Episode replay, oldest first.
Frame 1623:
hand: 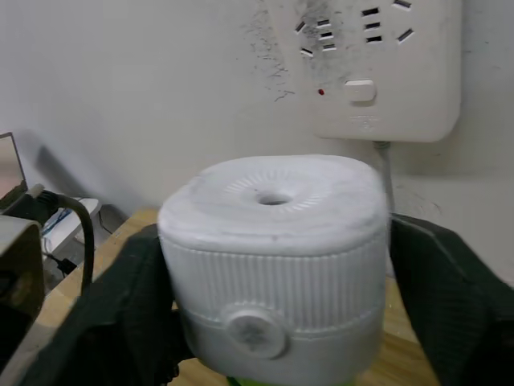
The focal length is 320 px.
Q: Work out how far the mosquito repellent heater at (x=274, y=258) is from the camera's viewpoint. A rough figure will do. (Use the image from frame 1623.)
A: roughly 6 centimeters
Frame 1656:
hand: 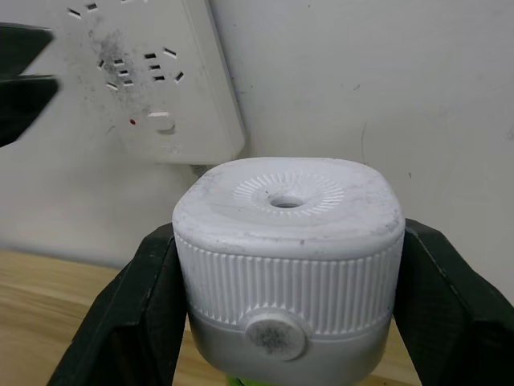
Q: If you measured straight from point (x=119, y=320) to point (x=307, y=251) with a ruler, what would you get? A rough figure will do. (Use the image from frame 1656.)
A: roughly 4 centimeters
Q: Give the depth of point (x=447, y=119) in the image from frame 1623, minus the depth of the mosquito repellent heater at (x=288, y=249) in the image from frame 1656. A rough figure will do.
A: 9 centimeters
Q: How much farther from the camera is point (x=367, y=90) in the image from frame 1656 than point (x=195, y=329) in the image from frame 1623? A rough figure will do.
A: 10 centimeters
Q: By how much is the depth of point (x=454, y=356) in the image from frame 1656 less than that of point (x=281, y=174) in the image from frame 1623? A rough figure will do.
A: 4 centimeters
